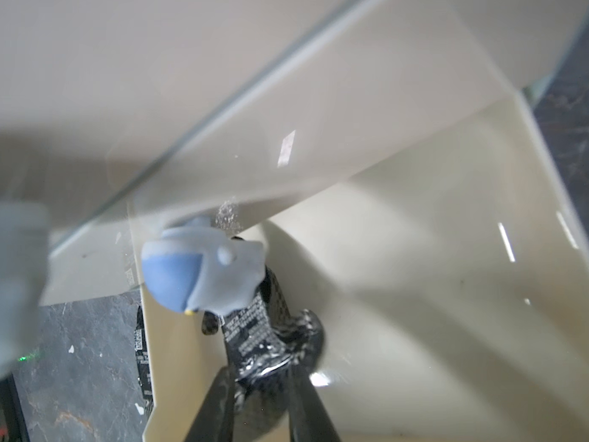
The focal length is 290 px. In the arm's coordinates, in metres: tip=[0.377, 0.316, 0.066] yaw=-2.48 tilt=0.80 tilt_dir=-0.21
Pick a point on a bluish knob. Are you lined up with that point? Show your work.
Bluish knob: pixel (193, 272)
Going straight down, the gripper lands at: (318, 339)
Error right in the image ≈ 0.004 m
Error up in the image ≈ 0.033 m
Image right, in the arm's axes = (cos(yaw), sin(yaw)) = (cos(-2.48), sin(-2.48)) = (-0.789, -0.614)
Image up, in the arm's axes = (-sin(yaw), cos(yaw)) = (0.614, -0.789)
Move = error right · image right + error up · image up = 0.004 · (-0.789, -0.614) + 0.033 · (0.614, -0.789) = (0.017, -0.028) m
New position = tip + move = (0.377, 0.316) + (0.017, -0.028) = (0.394, 0.288) m
Distance to move = √(0.017² + (-0.028)²) = 0.033 m
Lined up (within 0.02 m)? 0.033 ≥ 0.02, so no
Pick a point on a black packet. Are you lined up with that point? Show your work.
Black packet: pixel (254, 335)
Going straight down, the gripper lands at: (318, 339)
Error right in the image ≈ -0.028 m
Error up in the image ≈ 0.000 m
Image right, in the arm's axes = (cos(yaw), sin(yaw)) = (cos(-2.48), sin(-2.48)) = (-0.789, -0.614)
Image up, in the arm's axes = (-sin(yaw), cos(yaw)) = (0.614, -0.789)
Move = error right · image right + error up · image up = -0.028 · (-0.789, -0.614) + 0.000 · (0.614, -0.789) = (0.022, 0.017) m
New position = tip + move = (0.377, 0.316) + (0.022, 0.017) = (0.399, 0.333) m
Distance to move = √(0.022² + 0.017²) = 0.028 m
Lined up (within 0.02 m)? 0.028 ≥ 0.02, so no
